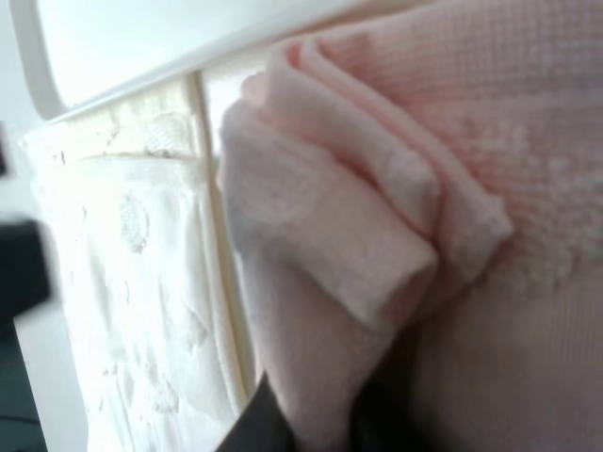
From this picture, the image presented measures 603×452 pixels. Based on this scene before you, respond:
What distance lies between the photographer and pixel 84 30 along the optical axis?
0.253 m

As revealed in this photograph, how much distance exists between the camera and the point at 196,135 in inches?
7.85

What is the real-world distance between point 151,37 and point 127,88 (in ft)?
0.111

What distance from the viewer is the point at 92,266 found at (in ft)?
1.087

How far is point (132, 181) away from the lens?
254 mm

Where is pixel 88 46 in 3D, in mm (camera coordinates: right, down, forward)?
(-95, -80, 255)

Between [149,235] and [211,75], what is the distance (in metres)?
0.095

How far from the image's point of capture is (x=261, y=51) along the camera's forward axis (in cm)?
16.0

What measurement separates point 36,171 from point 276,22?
282 millimetres

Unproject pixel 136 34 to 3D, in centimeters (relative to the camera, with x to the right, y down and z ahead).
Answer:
(-6.2, -7.2, 21.5)

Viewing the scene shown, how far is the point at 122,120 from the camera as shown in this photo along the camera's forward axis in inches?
9.67

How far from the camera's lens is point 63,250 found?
0.375m

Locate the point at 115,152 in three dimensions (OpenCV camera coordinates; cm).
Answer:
(-8.5, -3.5, 26.2)

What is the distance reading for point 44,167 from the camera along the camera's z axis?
360mm

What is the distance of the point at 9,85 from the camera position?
0.373m

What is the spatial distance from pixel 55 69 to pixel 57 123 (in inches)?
1.30
